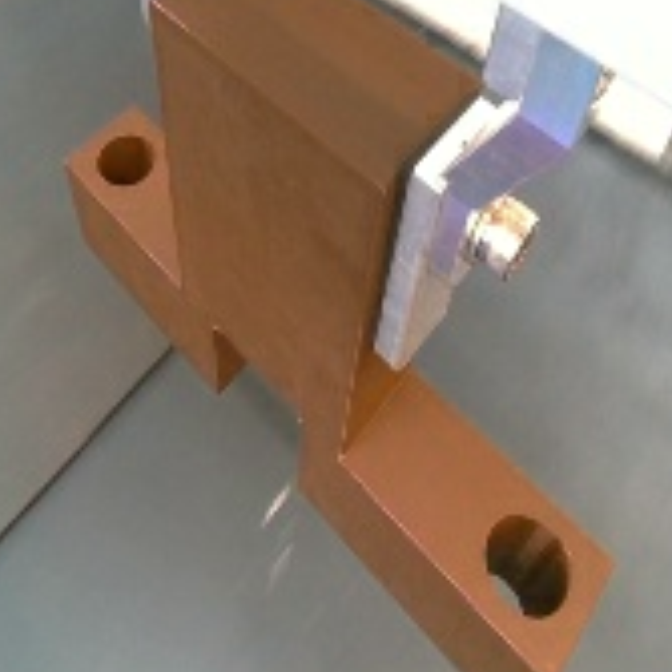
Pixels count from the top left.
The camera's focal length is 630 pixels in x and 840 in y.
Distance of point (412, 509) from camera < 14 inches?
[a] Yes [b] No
a
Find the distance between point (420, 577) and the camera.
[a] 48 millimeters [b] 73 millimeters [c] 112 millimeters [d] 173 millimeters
d
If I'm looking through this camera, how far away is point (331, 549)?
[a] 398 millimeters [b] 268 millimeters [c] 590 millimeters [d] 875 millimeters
a
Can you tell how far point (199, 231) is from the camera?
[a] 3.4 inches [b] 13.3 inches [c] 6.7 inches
c
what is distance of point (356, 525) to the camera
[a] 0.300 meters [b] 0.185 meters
b
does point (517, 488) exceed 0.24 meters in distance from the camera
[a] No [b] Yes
a
